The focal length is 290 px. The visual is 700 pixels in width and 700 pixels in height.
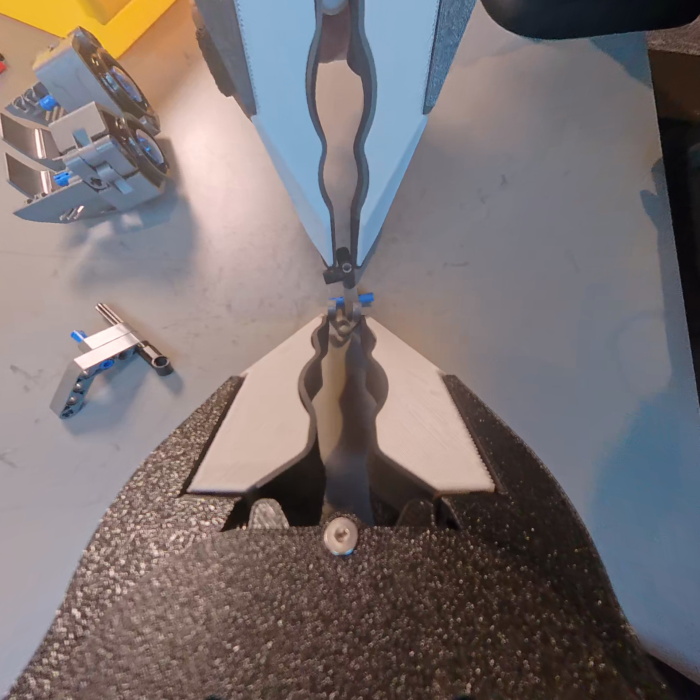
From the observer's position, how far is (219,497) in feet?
0.21

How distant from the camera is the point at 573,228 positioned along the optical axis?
0.591ft

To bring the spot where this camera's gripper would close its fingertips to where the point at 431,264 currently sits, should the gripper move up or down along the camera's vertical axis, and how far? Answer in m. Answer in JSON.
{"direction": "up", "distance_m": 0.035}

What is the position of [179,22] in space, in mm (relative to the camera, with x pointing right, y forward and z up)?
(-127, 219, 244)

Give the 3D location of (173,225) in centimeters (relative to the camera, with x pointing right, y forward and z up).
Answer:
(-10.4, 17.3, 7.3)

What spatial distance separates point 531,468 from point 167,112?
27.9cm

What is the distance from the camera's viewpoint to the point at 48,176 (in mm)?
160

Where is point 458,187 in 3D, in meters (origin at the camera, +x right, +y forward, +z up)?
(0.069, 0.186, 0.103)

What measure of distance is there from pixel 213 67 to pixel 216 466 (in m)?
0.14

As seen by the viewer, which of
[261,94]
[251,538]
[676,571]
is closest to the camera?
[251,538]

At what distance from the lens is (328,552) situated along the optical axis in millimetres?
50

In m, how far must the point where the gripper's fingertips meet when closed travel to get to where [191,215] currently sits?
0.12

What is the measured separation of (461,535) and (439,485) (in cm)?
1.2

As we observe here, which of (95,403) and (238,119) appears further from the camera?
(238,119)

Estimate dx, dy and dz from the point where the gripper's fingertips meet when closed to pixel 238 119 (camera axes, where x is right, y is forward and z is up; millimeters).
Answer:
(-74, 44, 140)

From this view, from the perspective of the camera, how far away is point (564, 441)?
146 mm

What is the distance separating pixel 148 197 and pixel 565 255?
240 mm

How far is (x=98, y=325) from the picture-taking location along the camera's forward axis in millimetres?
156

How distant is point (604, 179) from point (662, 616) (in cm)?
23.6

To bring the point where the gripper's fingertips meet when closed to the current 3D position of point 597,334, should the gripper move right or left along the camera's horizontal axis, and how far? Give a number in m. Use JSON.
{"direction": "right", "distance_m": 0.136}

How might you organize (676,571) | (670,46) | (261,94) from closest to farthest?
(261,94), (676,571), (670,46)

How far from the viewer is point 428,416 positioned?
0.08 m

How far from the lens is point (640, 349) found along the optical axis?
0.525ft

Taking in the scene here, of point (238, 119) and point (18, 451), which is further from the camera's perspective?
point (238, 119)

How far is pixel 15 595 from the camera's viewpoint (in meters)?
0.12

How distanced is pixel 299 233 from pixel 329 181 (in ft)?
0.14

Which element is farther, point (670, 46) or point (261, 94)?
point (670, 46)
